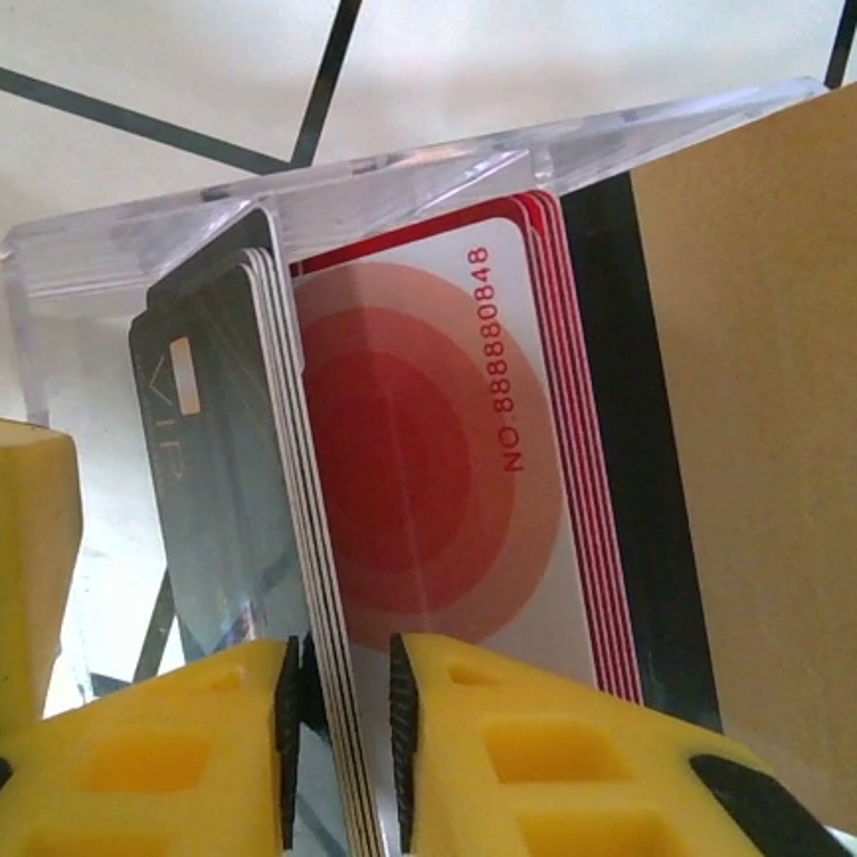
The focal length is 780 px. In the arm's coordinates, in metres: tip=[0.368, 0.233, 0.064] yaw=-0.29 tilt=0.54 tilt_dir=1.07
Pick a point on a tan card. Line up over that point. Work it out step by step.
Tan card: at (806, 404)
Going straight down, the gripper lands at: (347, 678)
Gap right in the image ≈ 0.053 m
Gap up in the image ≈ 0.032 m
Image right, in the arm's axes = (cos(yaw), sin(yaw)) = (cos(-0.29), sin(-0.29)) = (0.958, -0.286)
Image up, in the arm's axes = (-sin(yaw), cos(yaw)) = (0.286, 0.958)
Move = gap right · image right + gap up · image up = 0.053 · (0.958, -0.286) + 0.032 · (0.286, 0.958) = (0.060, 0.015) m
New position = tip + move = (0.368, 0.233) + (0.060, 0.015) = (0.428, 0.248) m
Length of the move = √(0.060² + 0.015²) = 0.062 m
Lined up before moving (within 0.02 m)? 0.062 ≥ 0.02, so no
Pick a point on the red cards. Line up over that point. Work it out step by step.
Red cards: at (440, 481)
Going straight down, the gripper lands at: (347, 678)
Gap right in the image ≈ 0.012 m
Gap up in the image ≈ 0.023 m
Image right, in the arm's axes = (cos(yaw), sin(yaw)) = (cos(-0.29), sin(-0.29)) = (0.958, -0.286)
Image up, in the arm's axes = (-sin(yaw), cos(yaw)) = (0.286, 0.958)
Move = gap right · image right + gap up · image up = 0.012 · (0.958, -0.286) + 0.023 · (0.286, 0.958) = (0.018, 0.019) m
New position = tip + move = (0.368, 0.233) + (0.018, 0.019) = (0.386, 0.252) m
Length of the move = √(0.018² + 0.019²) = 0.026 m
Lined up before moving (within 0.02 m)? 0.026 ≥ 0.02, so no
